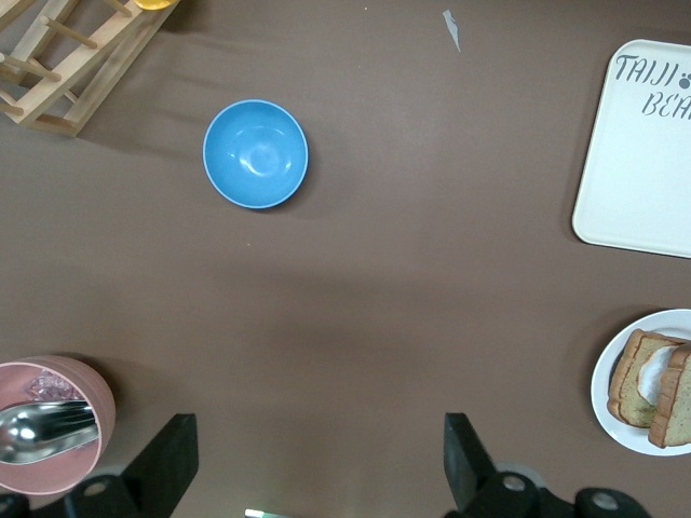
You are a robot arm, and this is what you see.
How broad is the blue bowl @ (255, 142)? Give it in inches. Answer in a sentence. The width across the blue bowl @ (255, 142) works out to 5.3in.
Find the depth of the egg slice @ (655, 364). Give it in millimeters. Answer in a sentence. The egg slice @ (655, 364) appears at a camera distance of 566mm.
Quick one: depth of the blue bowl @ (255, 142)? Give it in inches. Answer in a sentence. Relative to the camera, the blue bowl @ (255, 142) sits at a depth of 21.9in.
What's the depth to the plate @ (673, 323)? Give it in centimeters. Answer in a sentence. The depth of the plate @ (673, 323) is 56.9cm.
